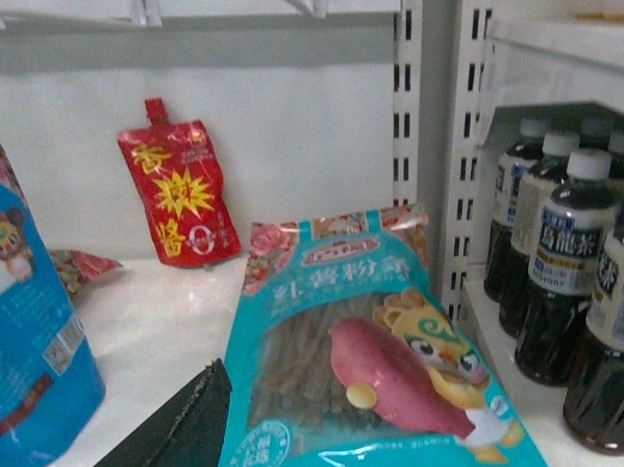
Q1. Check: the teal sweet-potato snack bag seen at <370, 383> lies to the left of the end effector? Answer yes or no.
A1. yes

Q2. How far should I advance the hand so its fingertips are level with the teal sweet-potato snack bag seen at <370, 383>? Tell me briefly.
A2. 6.1in along the approach axis.

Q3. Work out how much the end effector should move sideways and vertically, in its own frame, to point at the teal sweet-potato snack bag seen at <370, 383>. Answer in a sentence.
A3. You'd move 0.5in left and 5.7in down.

